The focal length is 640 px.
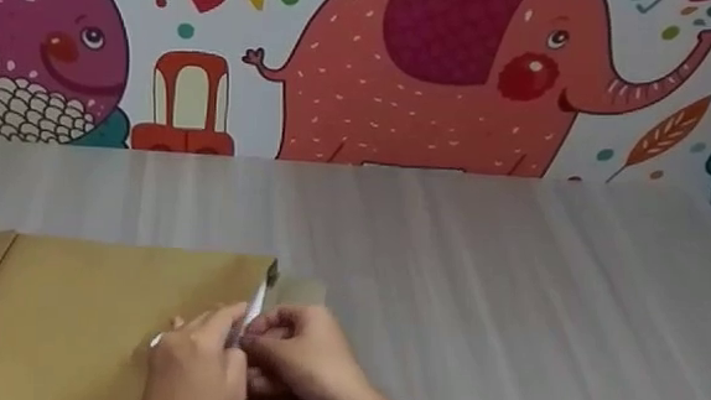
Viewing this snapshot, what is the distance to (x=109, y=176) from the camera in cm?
78.1

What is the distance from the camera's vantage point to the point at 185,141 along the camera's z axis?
828mm

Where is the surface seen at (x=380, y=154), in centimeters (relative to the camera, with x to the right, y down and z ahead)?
(3.0, -5.8, 87.9)

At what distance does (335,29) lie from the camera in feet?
2.440

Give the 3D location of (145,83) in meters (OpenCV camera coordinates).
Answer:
(-0.253, -0.144, 0.761)

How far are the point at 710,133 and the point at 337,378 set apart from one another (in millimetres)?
625

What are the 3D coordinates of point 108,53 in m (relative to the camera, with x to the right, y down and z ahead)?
(-0.288, -0.175, 0.726)

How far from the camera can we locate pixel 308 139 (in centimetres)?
84.3

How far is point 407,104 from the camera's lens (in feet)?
2.718

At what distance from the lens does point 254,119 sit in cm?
81.6

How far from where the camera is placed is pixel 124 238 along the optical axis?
71.1 cm

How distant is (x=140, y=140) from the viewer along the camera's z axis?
817 millimetres

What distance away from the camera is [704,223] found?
0.930 metres
